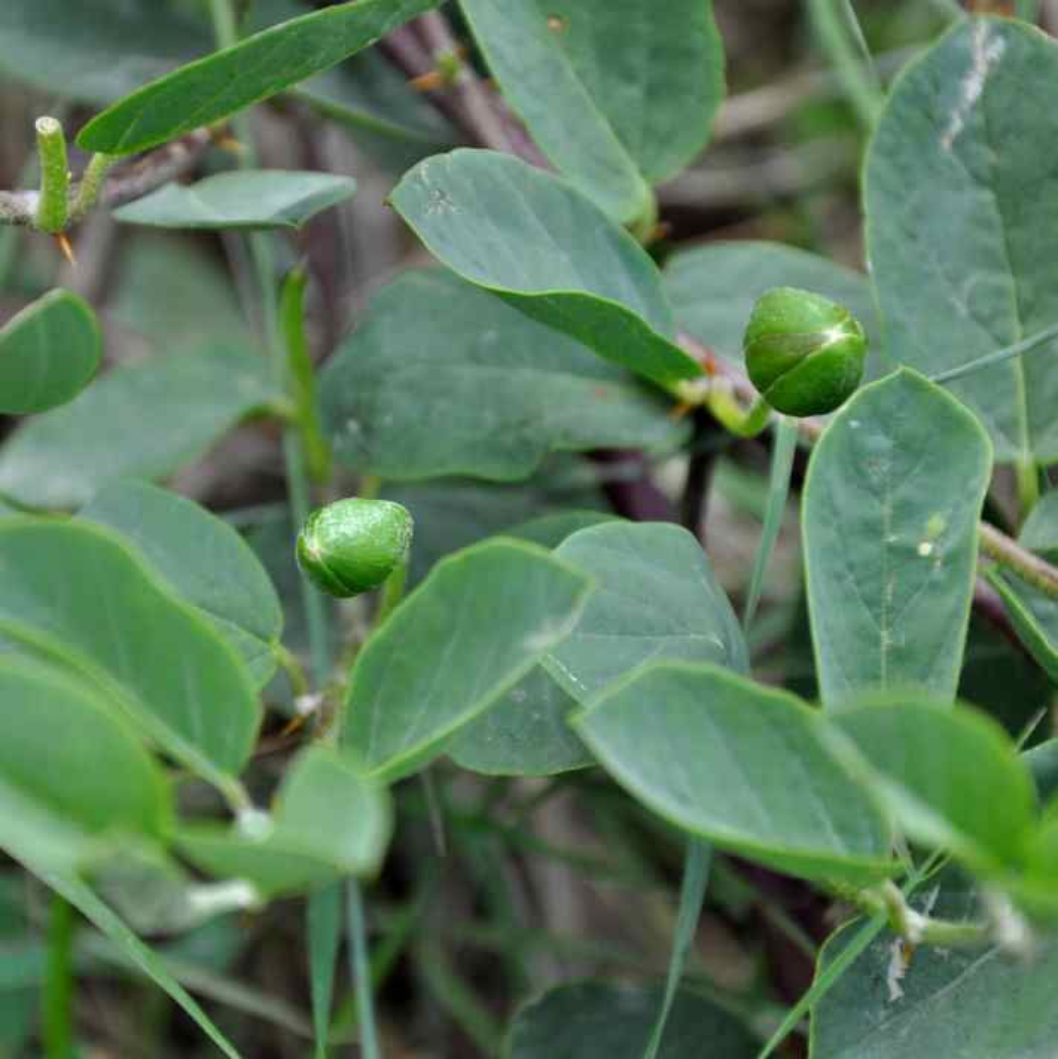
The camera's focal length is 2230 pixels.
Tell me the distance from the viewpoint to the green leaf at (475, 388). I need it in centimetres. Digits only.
28.5

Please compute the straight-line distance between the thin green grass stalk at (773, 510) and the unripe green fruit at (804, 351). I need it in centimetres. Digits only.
2.0

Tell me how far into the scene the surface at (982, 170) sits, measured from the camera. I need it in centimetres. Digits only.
25.9

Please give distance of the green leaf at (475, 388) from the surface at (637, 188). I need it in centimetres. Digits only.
3.3

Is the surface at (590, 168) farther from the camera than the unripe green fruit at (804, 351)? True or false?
true

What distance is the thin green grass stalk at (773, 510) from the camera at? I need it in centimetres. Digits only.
24.5

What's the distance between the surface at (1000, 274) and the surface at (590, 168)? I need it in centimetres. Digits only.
5.1

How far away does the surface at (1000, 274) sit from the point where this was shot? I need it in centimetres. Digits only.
26.2

